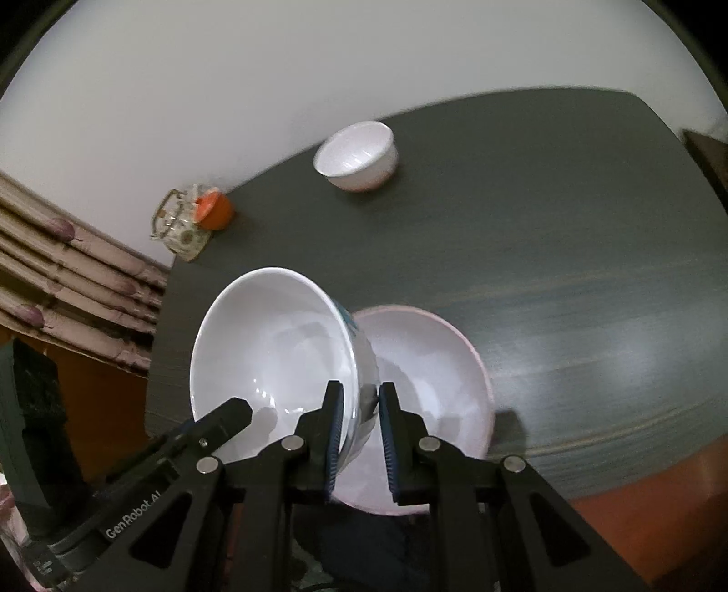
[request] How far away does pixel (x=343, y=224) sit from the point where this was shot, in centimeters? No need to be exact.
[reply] approx. 37 cm
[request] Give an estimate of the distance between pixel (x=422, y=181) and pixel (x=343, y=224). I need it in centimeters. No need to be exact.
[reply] approx. 12 cm
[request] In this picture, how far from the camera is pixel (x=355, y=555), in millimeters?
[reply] approx. 241 mm
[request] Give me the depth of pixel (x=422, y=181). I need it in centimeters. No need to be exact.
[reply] approx. 34 cm
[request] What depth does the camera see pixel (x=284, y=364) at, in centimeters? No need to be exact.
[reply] approx. 17 cm
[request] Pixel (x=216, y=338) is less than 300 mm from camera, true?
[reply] yes
